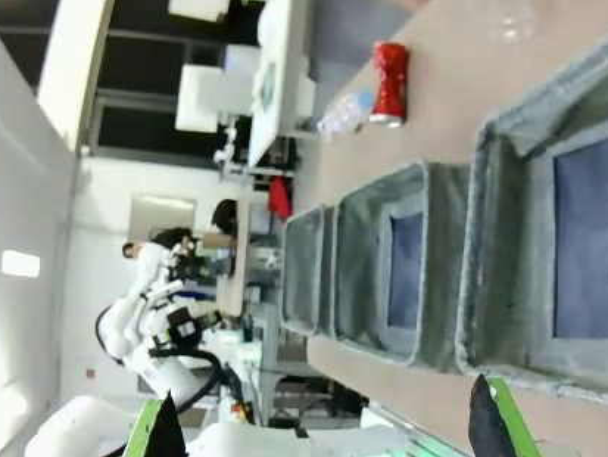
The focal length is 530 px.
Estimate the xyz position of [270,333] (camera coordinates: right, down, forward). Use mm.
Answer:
(-153, 472, 2388)

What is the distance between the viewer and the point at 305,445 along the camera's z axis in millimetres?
983

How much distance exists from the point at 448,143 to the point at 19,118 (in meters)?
4.079

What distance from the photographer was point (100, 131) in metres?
5.905

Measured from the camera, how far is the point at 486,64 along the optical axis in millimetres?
583

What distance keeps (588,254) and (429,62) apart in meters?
0.428

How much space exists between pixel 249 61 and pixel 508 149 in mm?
4831

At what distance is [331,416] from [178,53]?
493.9 cm

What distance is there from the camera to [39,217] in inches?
181.85

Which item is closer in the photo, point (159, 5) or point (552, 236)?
point (552, 236)

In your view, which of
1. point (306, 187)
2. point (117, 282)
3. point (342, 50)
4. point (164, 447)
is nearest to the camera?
point (164, 447)

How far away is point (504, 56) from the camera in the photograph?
546 millimetres

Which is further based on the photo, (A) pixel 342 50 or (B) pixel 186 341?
(A) pixel 342 50

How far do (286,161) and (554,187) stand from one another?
5.765 meters

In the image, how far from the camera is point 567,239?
41.7 centimetres

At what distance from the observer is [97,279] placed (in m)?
5.723

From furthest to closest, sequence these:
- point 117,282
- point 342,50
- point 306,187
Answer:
point 117,282
point 306,187
point 342,50

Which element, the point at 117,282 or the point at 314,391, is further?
the point at 117,282

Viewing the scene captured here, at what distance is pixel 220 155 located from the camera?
6.204m

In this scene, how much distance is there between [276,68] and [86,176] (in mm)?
4456

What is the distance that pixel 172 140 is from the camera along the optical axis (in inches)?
241.93

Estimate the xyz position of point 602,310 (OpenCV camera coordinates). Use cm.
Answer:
(22.9, 6.0, 36.6)

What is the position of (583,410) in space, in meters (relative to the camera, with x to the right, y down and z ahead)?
(0.227, 0.144, 0.377)
